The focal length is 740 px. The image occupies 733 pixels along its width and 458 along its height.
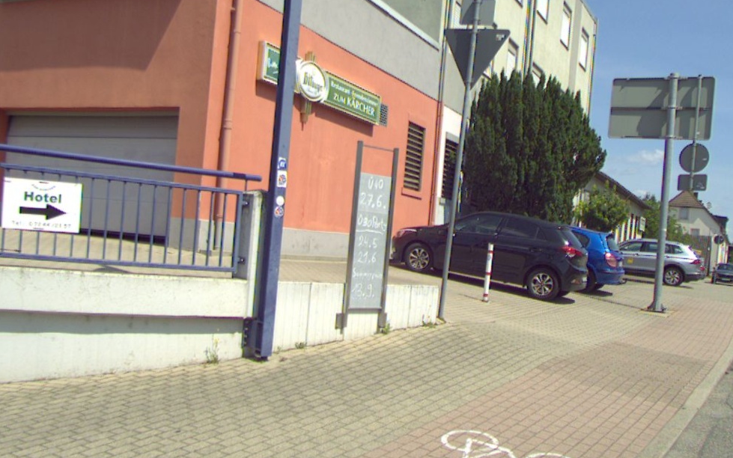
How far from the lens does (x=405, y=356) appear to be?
7.29 m

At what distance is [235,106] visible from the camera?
11.6 metres

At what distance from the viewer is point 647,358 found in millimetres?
9047

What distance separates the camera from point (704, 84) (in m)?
15.5

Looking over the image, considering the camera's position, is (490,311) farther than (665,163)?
No

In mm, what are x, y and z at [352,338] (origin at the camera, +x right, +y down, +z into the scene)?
(-148, 1112, 7796)

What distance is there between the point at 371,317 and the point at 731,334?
7377 mm

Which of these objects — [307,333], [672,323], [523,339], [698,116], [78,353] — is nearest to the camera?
[78,353]

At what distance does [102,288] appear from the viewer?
246 inches

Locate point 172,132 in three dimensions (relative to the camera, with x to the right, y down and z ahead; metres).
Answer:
(-3.10, -1.49, 11.84)

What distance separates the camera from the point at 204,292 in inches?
264

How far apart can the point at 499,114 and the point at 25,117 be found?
11.4 metres

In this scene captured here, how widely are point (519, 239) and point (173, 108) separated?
6897 millimetres

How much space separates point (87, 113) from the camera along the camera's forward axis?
12.8 m

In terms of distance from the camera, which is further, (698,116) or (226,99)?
(698,116)

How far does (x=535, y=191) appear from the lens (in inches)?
755

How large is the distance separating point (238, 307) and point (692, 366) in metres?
5.57

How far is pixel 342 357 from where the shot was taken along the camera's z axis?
708 cm

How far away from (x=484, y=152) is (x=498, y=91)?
1.75 m

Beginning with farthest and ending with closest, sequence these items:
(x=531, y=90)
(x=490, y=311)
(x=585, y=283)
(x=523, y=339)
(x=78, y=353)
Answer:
(x=531, y=90), (x=585, y=283), (x=490, y=311), (x=523, y=339), (x=78, y=353)

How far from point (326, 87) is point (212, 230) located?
7.50m

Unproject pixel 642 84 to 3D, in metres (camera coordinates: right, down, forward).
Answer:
(5.85, -2.93, 15.97)

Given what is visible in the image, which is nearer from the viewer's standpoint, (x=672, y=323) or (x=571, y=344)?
(x=571, y=344)
